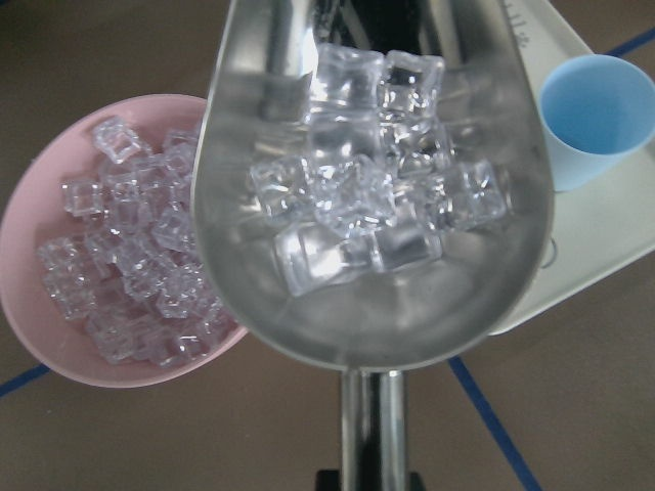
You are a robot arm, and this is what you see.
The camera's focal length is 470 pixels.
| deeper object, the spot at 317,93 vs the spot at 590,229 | spot at 590,229 |
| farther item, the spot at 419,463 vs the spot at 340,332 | spot at 419,463 |
